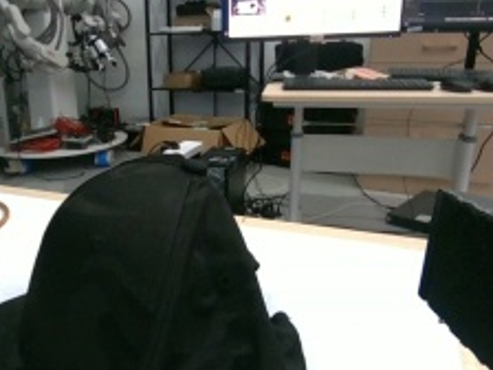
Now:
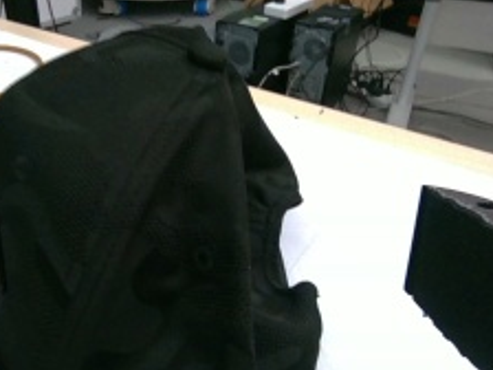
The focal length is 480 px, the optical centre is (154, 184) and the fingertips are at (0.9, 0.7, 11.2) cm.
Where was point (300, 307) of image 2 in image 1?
[280, 323]
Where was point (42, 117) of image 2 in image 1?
[104, 211]
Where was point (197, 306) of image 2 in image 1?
[227, 312]
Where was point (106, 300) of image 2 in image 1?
[174, 314]
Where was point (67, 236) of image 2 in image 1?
[143, 277]
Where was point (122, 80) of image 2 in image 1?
[148, 184]
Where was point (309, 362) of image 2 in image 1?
[298, 349]
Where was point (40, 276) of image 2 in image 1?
[127, 308]
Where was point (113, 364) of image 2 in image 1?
[182, 360]
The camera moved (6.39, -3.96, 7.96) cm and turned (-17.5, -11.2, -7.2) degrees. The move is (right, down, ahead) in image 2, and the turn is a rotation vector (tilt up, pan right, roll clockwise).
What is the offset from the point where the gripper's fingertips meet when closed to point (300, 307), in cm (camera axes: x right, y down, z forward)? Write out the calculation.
Same point in image 1: (280, 323)
Lens distortion: small
With the camera's turn undone = (280, 323) rotated by (17.5, 11.2, 7.2) degrees = (369, 198)
Shift in y = 198 - 307 = -109 px
Pixels from centre = 198 - 184 = 14 px
Depth = (focal length · move down - pixels from centre · move ahead) / shift = (480 · (-3.96) - 14 · 7.96) / (-109) = (-1900.8 - 111.44) / (-109) = -2012.24 / (-109) = 18.5 cm
Right of the camera = (x - centre x) · depth / focal length = (300 - 154) · 18.5 / 480 = 5.6 cm
Down from the camera = (y - centre y) · depth / focal length = (307 - 184) · 18.5 / 480 = 4.7 cm
From the fingertips = (right, down, depth) - fingertips = (5.6, 4.7, 18.5) - (0.9, 0.7, 11.2) = (4.7, 4.0, 7.3) cm
If I closed now, would that point be between the fingertips? no
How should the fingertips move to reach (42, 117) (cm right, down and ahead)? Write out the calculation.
Same point in image 1: (104, 211)
Lens distortion: small
With the camera's turn undone = (104, 211) rotated by (17.5, 11.2, 7.2) degrees = (205, 61)
Shift in x = 205 - 42 = 163 px
Pixels from centre = 205 - 154 = 51 px
Depth = (focal length · move right - pixels from centre · move ahead) / shift = (480 · 6.39 - 51 · 7.96) / 163 = (3067.2 - 405.96) / 163 = 2661.24 / 163 = 16.3 cm
Right of the camera = (x - centre x) · depth / focal length = (42 - 154) · 16.3 / 480 = -3.8 cm
Down from the camera = (y - centre y) · depth / focal length = (117 - 184) · 16.3 / 480 = -2.3 cm
From the fingertips = (right, down, depth) - fingertips = (-3.8, -2.3, 16.3) - (0.9, 0.7, 11.2) = (-4.7, -3.0, 5.1) cm
If I closed now, would that point be between the fingertips? no
